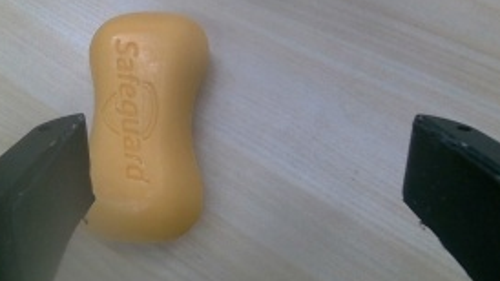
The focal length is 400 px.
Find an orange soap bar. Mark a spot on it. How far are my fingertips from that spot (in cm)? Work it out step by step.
Where the fingertips would meet: pixel (244, 132), depth: about 11.2 cm
Orange soap bar: pixel (146, 46), depth: about 15.5 cm
Forward = object depth - fingertip depth = 15.5 - 11.2 = 4.3 cm
Right of the fingertips: about -3.4 cm
Down from the fingertips: about -3.1 cm
Straight-line distance = sqrt(forward^2 + right^2 + down^2) = sqrt(4.3^2 + (-3.4)^2 + (-3.1)^2) = 6.3 cm
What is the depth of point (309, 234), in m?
0.160
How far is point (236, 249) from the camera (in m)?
0.162
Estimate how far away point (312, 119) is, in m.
0.172
